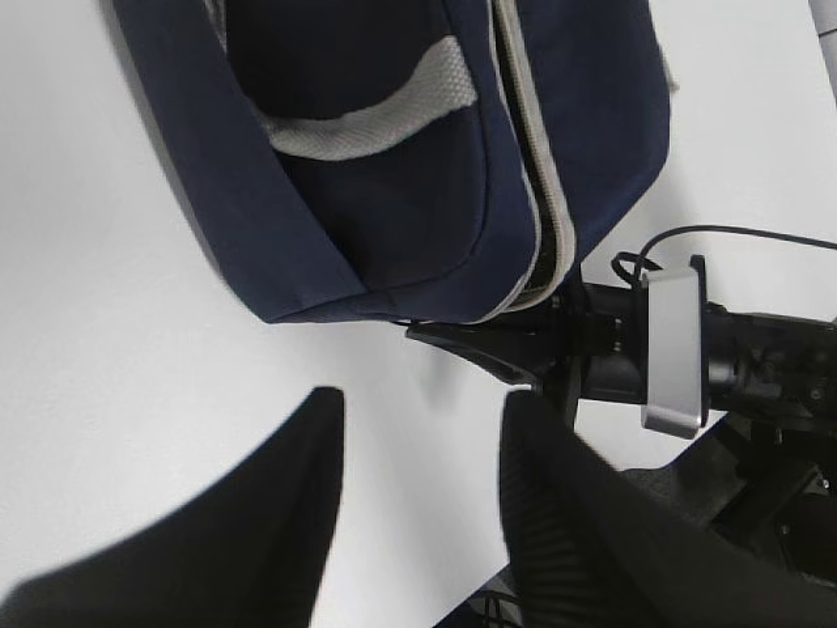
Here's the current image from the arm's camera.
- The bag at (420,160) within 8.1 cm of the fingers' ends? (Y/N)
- N
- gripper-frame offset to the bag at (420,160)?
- left by 0.2 cm; up by 4.0 cm; forward by 9.4 cm
